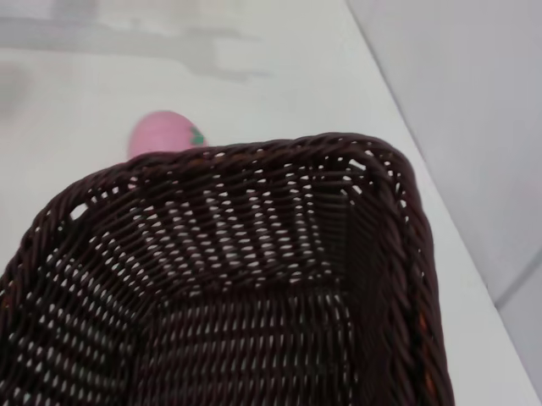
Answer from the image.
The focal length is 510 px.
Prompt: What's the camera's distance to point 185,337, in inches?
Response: 14.1in

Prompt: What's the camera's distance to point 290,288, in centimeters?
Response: 38.9cm

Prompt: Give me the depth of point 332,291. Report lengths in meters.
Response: 0.387m

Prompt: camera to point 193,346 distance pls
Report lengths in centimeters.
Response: 35.5cm

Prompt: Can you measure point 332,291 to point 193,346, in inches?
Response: 4.3in

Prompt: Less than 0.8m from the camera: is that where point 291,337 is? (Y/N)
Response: Y

